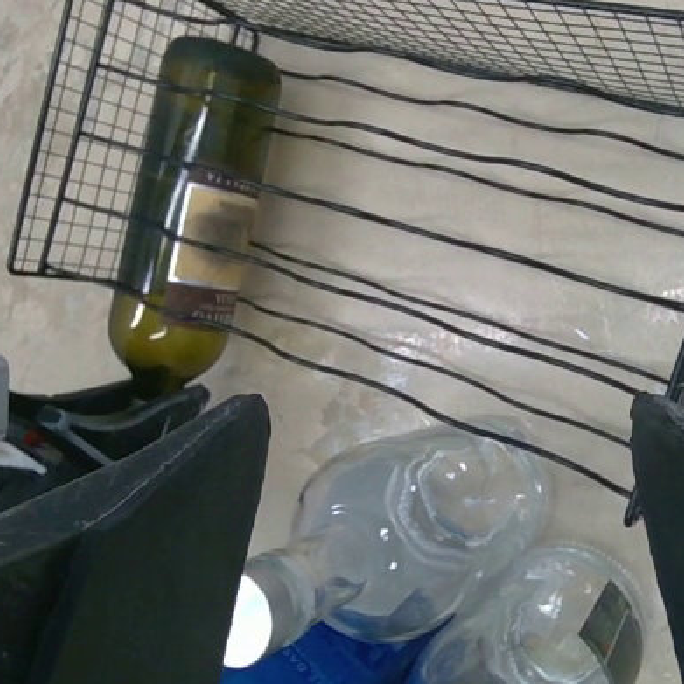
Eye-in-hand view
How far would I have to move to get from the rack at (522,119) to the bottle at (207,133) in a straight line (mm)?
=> 190
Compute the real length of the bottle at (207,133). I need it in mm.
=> 221
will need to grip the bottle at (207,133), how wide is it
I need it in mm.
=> 70
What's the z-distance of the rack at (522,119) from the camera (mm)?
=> 469
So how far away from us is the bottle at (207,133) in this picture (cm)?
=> 45.2
